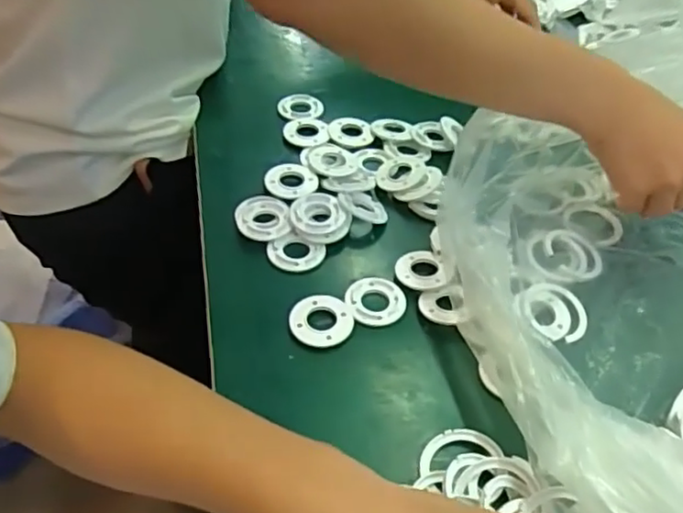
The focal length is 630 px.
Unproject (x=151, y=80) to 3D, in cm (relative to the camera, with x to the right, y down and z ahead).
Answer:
(-16.9, -15.7, 56.9)

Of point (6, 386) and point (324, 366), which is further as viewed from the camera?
point (324, 366)

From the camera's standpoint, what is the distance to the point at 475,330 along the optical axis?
0.45m

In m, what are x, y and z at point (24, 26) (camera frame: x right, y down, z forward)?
(-0.263, -0.191, 0.536)

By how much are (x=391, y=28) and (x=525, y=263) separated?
0.21 metres

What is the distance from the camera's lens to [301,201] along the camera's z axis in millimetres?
517

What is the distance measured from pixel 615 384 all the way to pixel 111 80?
18.96 inches

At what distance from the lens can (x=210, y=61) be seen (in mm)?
603

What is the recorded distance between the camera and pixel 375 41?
0.41 meters

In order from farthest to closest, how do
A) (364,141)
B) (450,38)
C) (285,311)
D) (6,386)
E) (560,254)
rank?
(364,141) > (560,254) > (285,311) > (450,38) > (6,386)

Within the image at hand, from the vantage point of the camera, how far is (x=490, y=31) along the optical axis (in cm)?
40.1

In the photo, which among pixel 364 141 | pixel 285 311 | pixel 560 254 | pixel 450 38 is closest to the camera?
pixel 450 38

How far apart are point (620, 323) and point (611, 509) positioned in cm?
20.1

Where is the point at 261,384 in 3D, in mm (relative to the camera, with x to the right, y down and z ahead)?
(-52, 84, 411)

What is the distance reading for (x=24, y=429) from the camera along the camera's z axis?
0.35m

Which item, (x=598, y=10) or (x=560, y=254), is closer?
(x=560, y=254)

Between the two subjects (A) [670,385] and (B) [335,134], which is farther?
(B) [335,134]

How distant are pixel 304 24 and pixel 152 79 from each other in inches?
8.68

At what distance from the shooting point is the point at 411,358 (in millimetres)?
435

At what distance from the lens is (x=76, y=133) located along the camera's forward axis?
55.3cm

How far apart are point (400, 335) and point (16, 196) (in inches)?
16.29

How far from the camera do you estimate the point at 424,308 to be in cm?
45.7

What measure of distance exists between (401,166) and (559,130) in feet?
0.46
